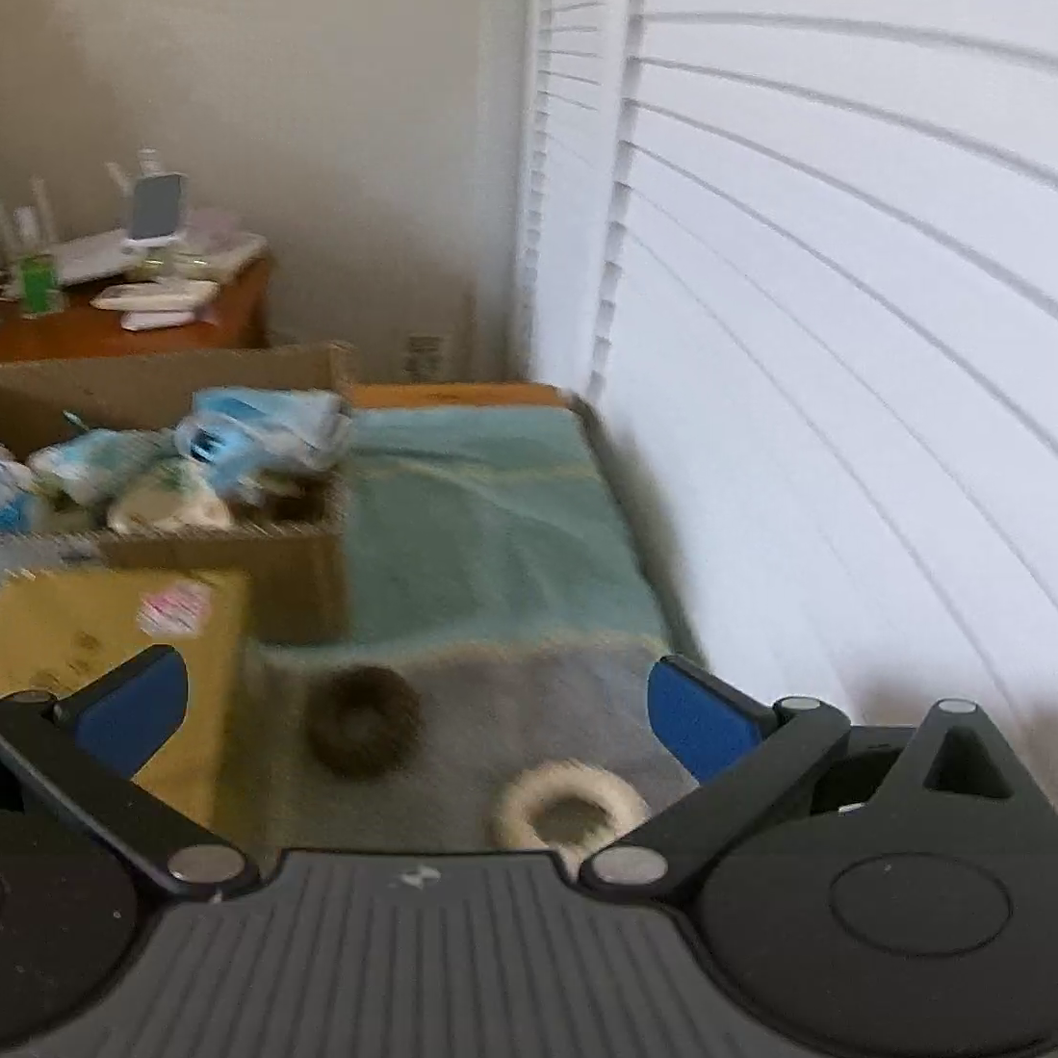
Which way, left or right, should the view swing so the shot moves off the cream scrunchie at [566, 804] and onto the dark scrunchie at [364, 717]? Left
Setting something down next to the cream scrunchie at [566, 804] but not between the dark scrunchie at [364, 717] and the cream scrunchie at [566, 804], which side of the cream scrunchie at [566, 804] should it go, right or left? Right
